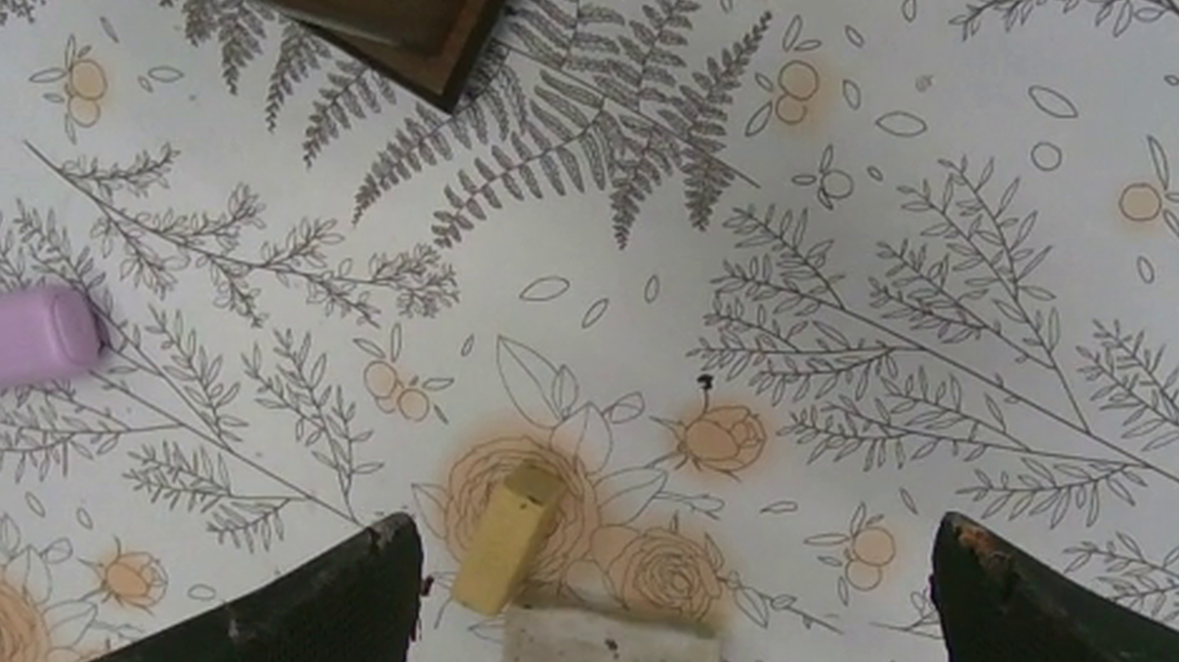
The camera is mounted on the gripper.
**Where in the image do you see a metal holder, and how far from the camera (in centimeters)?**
The camera can't see the metal holder from here.

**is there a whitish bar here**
yes

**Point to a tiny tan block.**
(500, 540)

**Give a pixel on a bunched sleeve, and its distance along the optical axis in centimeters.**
I'd need a view that shows the bunched sleeve, and this one doesn't.

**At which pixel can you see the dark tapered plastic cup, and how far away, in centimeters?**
I can't see the dark tapered plastic cup here.

